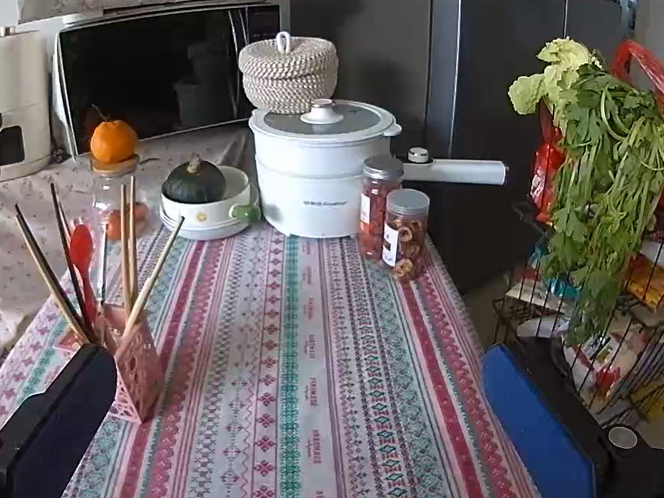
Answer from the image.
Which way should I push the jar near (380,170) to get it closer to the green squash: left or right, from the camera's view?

Left

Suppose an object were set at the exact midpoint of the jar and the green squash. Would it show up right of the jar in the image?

No

